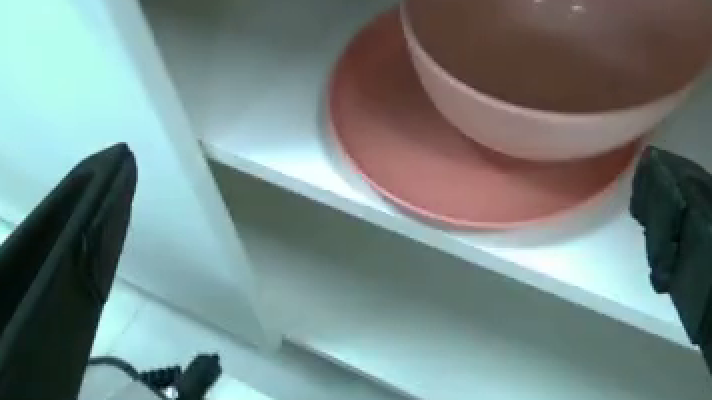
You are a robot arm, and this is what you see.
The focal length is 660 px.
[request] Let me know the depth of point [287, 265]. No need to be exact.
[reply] around 62 cm
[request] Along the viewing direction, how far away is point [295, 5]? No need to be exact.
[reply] around 40 cm
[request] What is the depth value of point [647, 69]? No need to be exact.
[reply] around 30 cm
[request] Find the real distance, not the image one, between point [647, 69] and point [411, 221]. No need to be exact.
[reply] around 13 cm
